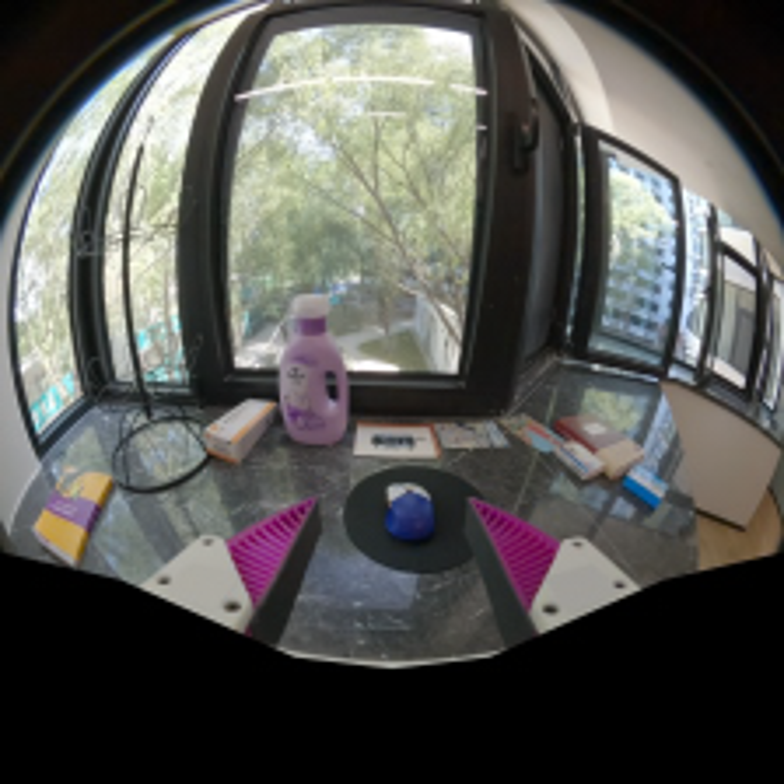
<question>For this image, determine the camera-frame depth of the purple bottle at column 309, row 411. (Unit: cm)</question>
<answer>53.2</answer>
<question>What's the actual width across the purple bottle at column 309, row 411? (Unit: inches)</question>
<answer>4.4</answer>
